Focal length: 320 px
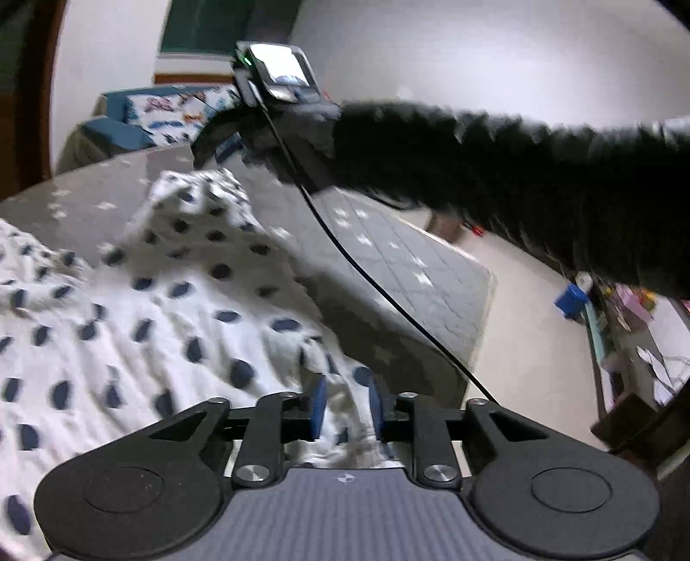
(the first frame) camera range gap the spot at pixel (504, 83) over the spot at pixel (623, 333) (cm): 84.1
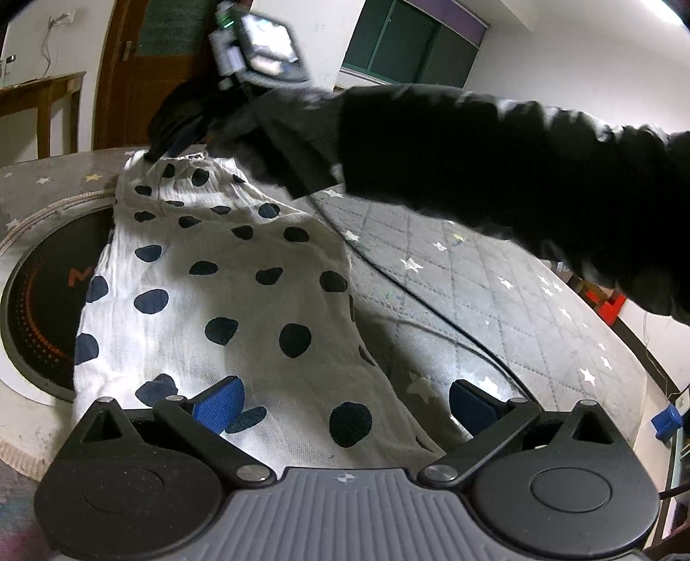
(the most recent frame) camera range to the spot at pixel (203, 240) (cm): 23.2
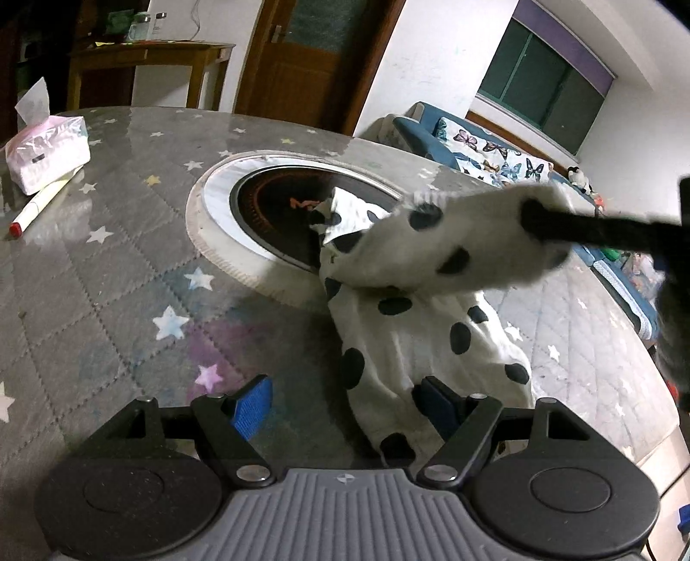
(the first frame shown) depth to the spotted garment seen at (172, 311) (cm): 20.8
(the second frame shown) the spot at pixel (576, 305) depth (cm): 41.9
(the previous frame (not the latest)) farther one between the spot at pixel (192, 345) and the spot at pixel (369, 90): spot at pixel (369, 90)
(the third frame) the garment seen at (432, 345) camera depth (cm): 18.1
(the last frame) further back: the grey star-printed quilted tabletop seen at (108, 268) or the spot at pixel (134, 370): grey star-printed quilted tabletop seen at (108, 268)
